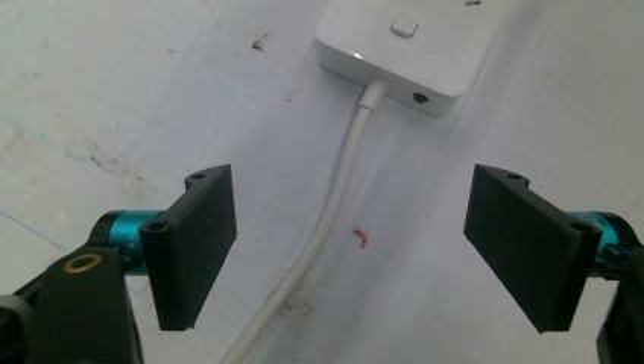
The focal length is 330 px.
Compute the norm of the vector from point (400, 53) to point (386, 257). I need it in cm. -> 10.9
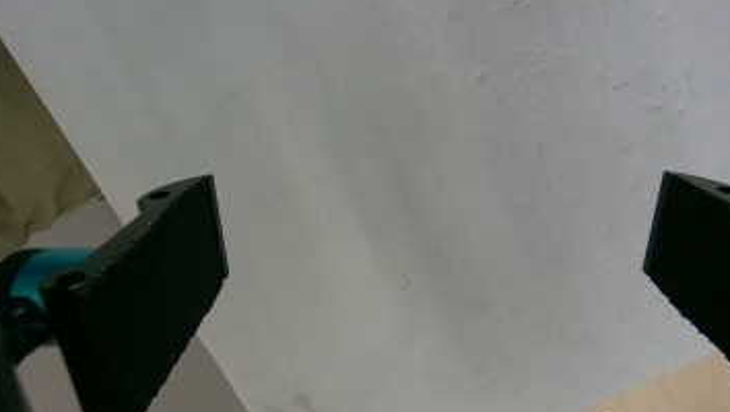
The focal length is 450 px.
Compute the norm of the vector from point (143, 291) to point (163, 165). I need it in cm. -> 13.5
